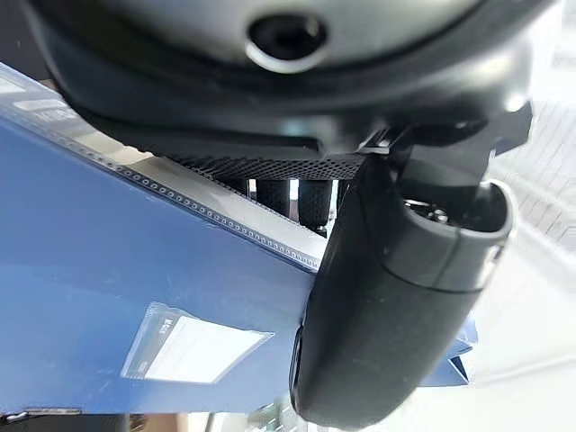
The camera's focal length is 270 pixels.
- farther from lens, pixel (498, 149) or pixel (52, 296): pixel (52, 296)
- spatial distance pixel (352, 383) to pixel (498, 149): 2.7 inches
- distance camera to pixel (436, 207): 2.4 inches
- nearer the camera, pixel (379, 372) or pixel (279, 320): pixel (379, 372)
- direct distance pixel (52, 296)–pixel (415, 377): 5.1 inches
